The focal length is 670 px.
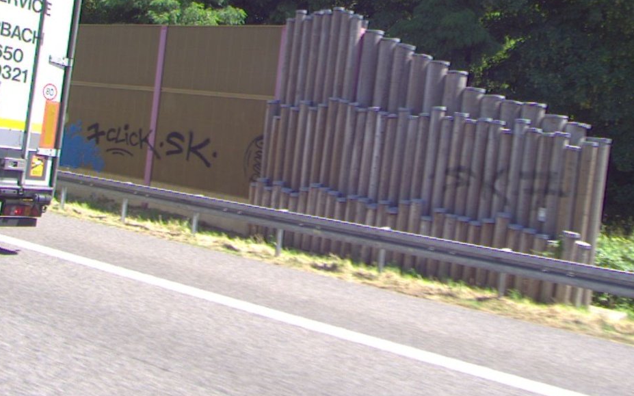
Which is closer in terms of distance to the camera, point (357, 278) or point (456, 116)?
point (357, 278)

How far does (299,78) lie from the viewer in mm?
15080

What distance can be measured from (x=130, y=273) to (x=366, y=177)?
6646 millimetres

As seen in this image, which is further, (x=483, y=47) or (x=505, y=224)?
(x=483, y=47)

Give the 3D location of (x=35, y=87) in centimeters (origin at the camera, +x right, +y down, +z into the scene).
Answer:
(-293, -112, 716)

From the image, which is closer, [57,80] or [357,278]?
[57,80]

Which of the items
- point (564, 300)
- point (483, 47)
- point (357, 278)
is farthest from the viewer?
point (483, 47)

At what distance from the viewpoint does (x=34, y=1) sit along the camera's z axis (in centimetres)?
701

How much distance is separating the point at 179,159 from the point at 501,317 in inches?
430

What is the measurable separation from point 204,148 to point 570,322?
10.7 metres

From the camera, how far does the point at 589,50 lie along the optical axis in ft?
72.8

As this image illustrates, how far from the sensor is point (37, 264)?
791 centimetres

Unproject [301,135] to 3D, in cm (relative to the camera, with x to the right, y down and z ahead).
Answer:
(-33, -132, 1465)

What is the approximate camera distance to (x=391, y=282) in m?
9.77

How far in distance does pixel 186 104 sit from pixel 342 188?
5.36 metres

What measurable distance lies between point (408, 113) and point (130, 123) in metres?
8.44

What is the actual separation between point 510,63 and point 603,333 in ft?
56.9

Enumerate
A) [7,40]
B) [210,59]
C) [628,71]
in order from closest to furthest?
1. [7,40]
2. [210,59]
3. [628,71]

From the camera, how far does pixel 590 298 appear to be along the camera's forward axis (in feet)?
38.1

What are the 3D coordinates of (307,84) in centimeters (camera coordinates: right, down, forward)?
(-21, -243, 1495)

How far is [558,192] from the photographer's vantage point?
11.6m

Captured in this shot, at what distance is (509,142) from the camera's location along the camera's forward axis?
12.1 metres

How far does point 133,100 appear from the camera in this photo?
59.8ft
